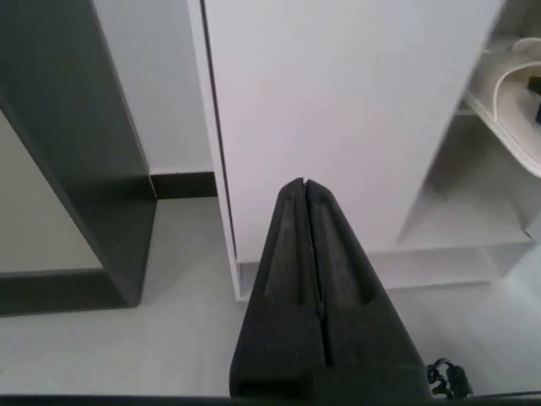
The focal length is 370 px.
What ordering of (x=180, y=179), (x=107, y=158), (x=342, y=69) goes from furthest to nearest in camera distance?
(x=180, y=179) > (x=107, y=158) > (x=342, y=69)

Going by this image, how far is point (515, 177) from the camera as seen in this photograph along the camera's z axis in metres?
0.574

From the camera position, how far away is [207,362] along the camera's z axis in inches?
22.26

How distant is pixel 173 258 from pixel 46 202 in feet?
0.974

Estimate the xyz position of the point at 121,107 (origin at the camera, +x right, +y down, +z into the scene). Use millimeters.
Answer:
(-243, -155, 598)

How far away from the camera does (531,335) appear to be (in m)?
0.592

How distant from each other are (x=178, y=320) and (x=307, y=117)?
1.388 feet

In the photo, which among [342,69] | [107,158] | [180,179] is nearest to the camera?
[342,69]

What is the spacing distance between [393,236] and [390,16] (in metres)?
0.302

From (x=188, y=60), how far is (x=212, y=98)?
0.299 meters

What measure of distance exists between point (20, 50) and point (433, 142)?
1.355ft

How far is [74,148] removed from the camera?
1.438 feet

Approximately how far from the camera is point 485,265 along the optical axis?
0.628 m

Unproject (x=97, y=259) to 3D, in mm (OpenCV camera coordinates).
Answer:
(-238, 78, 504)

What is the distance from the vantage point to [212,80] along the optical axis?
1.025 feet

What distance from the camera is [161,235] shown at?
2.343ft

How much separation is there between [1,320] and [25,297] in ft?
0.183

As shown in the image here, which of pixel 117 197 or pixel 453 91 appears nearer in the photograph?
pixel 453 91

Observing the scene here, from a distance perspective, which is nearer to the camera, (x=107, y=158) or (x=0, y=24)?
(x=0, y=24)

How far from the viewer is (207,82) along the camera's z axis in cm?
31.3

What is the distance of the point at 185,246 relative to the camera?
69.7cm

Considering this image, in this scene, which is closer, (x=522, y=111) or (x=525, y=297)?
(x=522, y=111)

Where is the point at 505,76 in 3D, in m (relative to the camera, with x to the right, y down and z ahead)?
(0.276, -0.149, 0.425)
